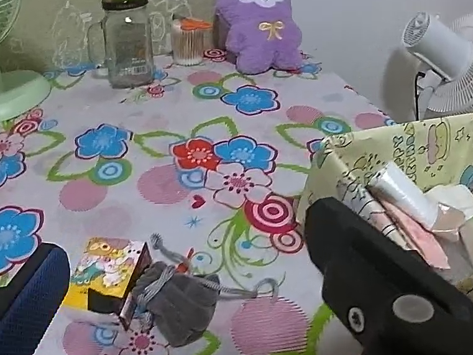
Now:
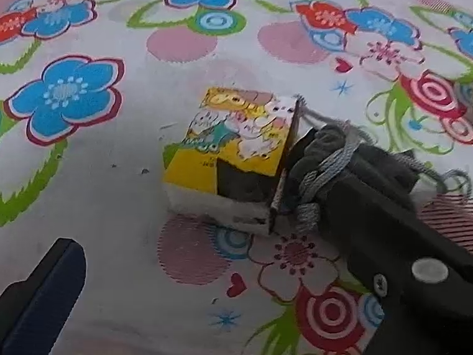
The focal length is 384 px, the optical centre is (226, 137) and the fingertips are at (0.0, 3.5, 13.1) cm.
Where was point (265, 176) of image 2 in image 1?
[116, 297]
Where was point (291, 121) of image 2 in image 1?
[138, 259]
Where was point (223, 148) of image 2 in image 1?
[93, 281]
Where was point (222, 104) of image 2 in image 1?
[95, 250]
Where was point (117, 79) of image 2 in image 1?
[39, 226]
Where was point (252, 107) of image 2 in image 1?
[114, 251]
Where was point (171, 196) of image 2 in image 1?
[66, 310]
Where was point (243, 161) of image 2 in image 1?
[105, 288]
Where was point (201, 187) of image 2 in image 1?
[79, 306]
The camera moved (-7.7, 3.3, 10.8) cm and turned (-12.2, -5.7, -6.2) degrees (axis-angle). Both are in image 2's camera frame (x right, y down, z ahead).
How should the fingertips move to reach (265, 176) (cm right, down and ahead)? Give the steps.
Match in image 1: (116, 297)
Lens distortion: too large to triangulate
Depth ≈ 16.3 cm
Right of the camera = (x − centre x) × depth ÷ focal length = (265 − 226) × 16.3 ÷ 384 = 1.7 cm
Down from the camera = (y − centre y) × depth ÷ focal length = (176 − 137) × 16.3 ÷ 384 = 1.7 cm
Offset = (right, down, depth) − fingertips = (1.7, 1.7, 16.3) − (0.0, 3.5, 13.1) = (1.7, -1.8, 3.2) cm
Between the fingers? no
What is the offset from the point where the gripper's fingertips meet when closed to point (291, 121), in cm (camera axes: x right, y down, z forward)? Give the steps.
Match in image 1: (138, 259)
Lens distortion: too large to triangulate
Depth ≈ 18.9 cm
Right of the camera = (x − centre x) × depth ÷ focal length = (291 − 226) × 18.9 ÷ 384 = 3.2 cm
Down from the camera = (y − centre y) × depth ÷ focal length = (121 − 137) × 18.9 ÷ 384 = -0.8 cm
Offset = (right, down, depth) − fingertips = (3.2, -0.8, 18.9) − (0.0, 3.5, 13.1) = (3.2, -4.3, 5.8) cm
Between the fingers? no
